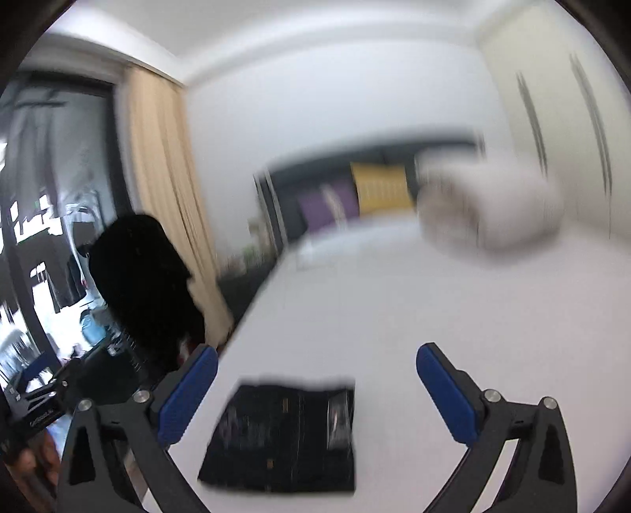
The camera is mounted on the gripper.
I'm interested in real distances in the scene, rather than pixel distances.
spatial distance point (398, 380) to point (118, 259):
1.319 metres
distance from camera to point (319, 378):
0.541 metres
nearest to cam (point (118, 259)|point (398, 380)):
point (398, 380)
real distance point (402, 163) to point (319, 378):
1.947 metres
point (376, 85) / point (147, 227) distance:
2.140 metres
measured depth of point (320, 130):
1.841 metres
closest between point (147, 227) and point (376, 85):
point (147, 227)
